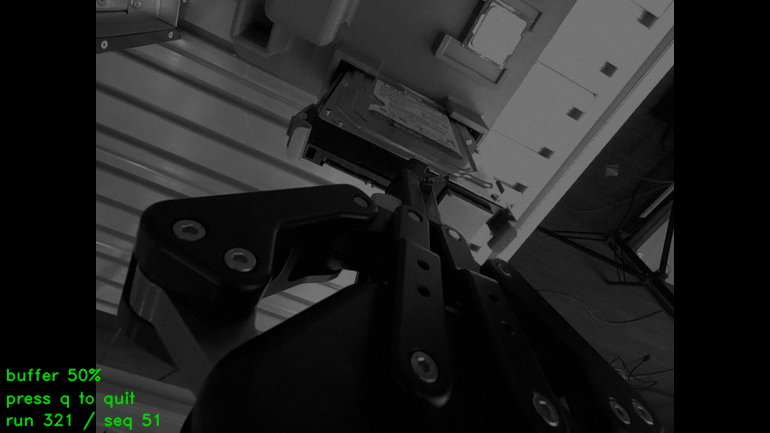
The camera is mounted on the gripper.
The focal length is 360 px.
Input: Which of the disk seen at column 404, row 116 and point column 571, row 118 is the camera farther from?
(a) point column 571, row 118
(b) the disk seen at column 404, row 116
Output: (a)
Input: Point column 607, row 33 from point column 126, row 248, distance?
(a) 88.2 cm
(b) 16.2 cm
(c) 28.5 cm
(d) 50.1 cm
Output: (d)
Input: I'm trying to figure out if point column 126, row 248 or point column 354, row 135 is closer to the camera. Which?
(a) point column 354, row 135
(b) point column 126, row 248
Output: (a)
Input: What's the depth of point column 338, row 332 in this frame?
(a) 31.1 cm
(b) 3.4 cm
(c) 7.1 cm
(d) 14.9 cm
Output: (c)
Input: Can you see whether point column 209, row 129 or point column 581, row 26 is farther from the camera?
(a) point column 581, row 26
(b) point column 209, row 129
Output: (b)
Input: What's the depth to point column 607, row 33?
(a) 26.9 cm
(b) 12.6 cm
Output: (a)
